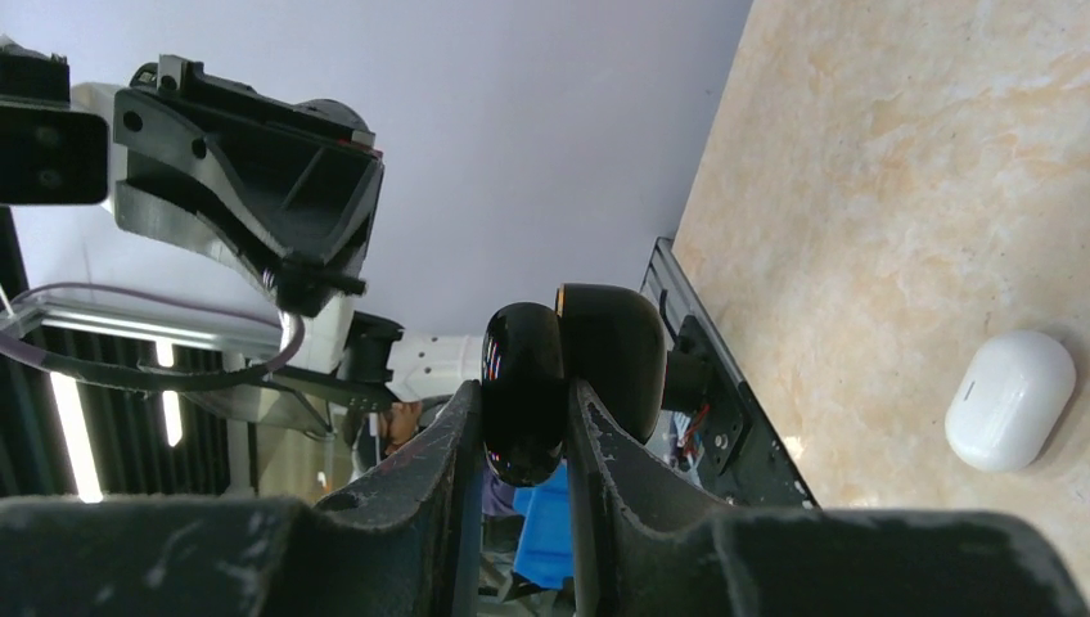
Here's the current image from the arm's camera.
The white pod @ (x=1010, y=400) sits 23.9 cm from the camera.
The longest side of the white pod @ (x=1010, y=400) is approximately 6.7 cm.
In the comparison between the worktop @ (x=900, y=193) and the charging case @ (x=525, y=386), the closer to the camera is the charging case.
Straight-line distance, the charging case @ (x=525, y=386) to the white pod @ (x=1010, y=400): 23.4 cm.
